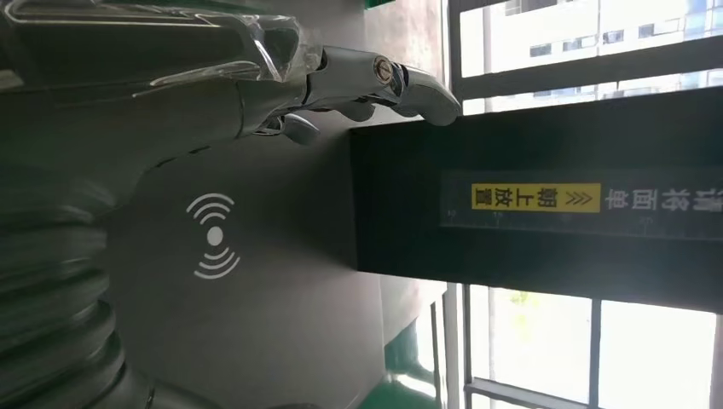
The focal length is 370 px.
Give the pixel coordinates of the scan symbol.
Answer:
[213,236]

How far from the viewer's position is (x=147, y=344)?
188 mm
